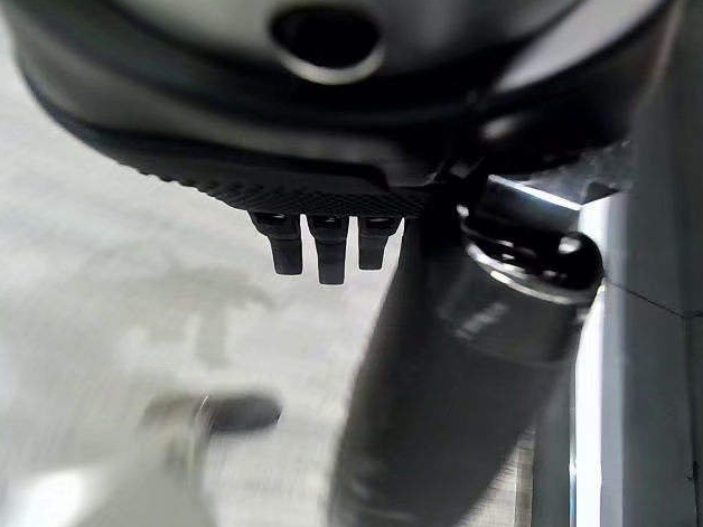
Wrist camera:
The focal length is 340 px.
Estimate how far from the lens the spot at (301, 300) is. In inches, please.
24.4 inches
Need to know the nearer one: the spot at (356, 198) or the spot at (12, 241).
The spot at (356, 198)
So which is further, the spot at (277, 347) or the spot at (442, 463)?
The spot at (277, 347)
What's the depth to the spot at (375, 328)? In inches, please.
3.2 inches
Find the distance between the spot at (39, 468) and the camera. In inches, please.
17.7 inches
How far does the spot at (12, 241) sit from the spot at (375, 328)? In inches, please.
25.7 inches
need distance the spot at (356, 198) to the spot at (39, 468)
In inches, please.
24.7 inches
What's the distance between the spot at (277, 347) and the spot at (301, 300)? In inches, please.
3.6 inches
